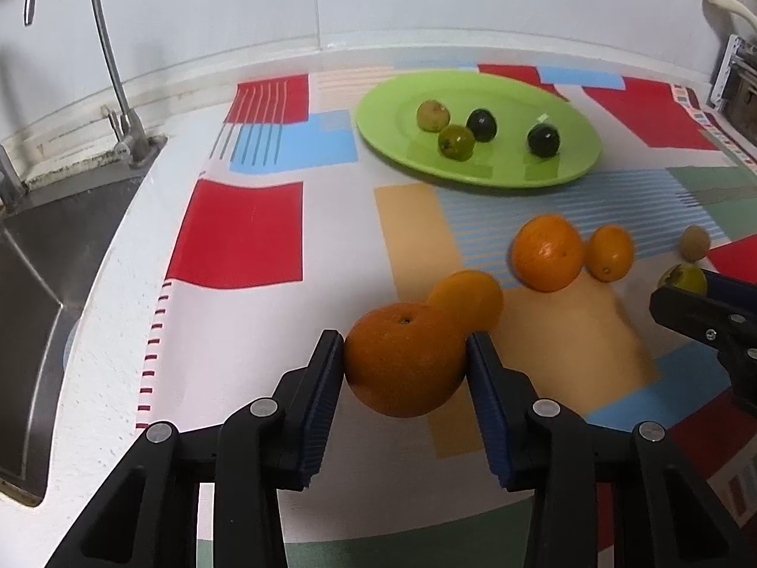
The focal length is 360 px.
Prompt: For this image, determine the depth of the green fruit at (x=456, y=143). No need to be exact.
Response: Approx. 256 mm

Prompt: Calculate the distance from the orange at (x=403, y=357) to the green fruit at (x=456, y=143). No need to be exact.
Response: Approx. 193 mm

Prompt: Before I do anything, I need to know how wide the orange at (x=403, y=357) is. No need to be exact.
Response: Approx. 37 mm

